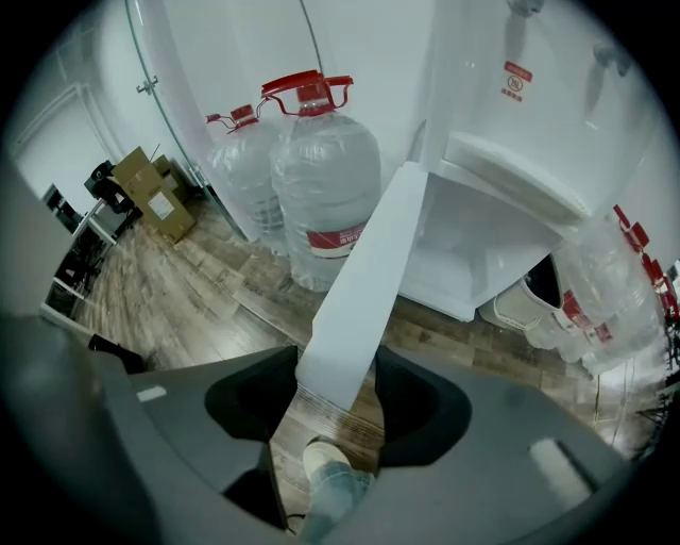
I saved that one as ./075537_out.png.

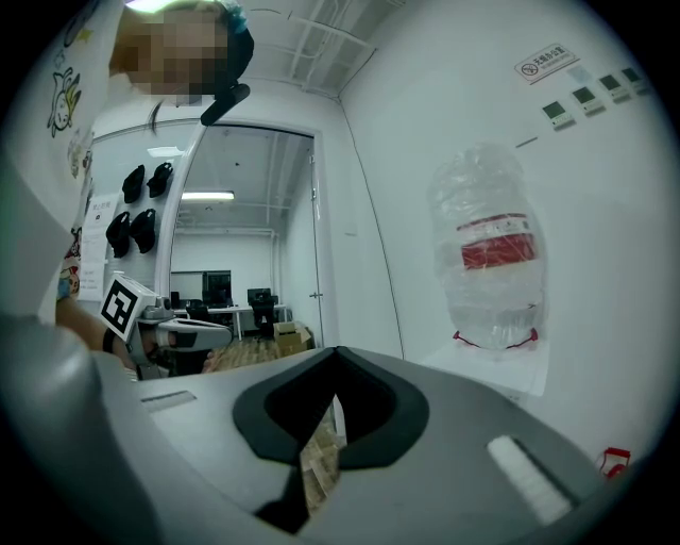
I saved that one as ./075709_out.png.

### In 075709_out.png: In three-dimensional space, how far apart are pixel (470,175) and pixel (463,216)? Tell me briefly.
About 89 millimeters, straight-line.

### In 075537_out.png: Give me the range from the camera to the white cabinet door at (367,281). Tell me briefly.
Around 110 millimeters.

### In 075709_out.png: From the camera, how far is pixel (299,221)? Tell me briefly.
It's about 2684 millimeters away.

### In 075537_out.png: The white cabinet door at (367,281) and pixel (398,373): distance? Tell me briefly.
About 61 millimeters, straight-line.

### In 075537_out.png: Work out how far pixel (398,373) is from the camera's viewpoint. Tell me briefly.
Roughly 66 millimeters.

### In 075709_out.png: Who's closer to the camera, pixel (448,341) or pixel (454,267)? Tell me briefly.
It looks like pixel (454,267) is nearer.

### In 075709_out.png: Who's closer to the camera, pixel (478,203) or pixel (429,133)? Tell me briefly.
Pixel (478,203) is closer to the camera.

